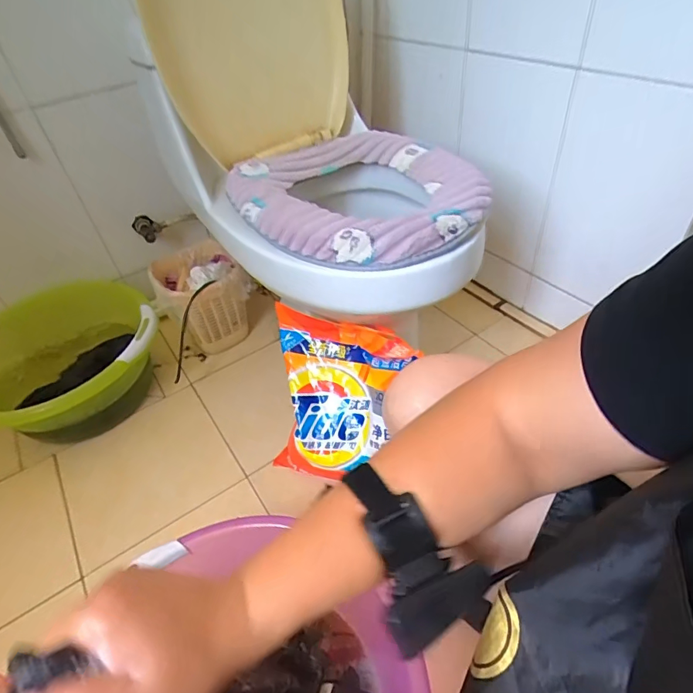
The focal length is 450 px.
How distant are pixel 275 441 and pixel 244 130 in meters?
0.803

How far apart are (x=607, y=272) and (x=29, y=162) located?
139.6 cm

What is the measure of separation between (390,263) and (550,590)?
0.425 meters

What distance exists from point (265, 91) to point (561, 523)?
107.9 centimetres

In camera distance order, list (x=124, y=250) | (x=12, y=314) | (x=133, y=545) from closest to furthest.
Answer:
(x=133, y=545)
(x=12, y=314)
(x=124, y=250)

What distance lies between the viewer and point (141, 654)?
0.717 ft

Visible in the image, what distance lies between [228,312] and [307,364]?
36.0cm

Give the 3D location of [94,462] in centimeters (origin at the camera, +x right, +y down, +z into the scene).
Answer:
(-51.0, 23.5, 91.6)

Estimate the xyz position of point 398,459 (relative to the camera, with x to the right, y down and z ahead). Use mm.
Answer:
(34, 73, 292)

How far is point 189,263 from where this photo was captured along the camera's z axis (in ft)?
3.641

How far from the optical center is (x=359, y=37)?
124.1 cm

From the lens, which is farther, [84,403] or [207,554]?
[84,403]

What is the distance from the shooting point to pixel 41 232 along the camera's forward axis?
101.6 cm

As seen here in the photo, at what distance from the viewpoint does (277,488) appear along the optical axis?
0.823m

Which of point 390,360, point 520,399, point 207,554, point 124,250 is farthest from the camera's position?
point 124,250

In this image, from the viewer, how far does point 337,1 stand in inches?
33.56

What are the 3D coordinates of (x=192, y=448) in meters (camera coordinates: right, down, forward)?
(-0.316, 0.209, 0.929)

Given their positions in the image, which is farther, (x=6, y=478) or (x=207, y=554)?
(x=6, y=478)

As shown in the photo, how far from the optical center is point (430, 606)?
0.267 meters

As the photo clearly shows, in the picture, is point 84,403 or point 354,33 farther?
point 354,33

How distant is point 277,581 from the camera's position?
26.0 centimetres

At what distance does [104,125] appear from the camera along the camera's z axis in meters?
0.993

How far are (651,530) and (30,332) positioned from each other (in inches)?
49.56
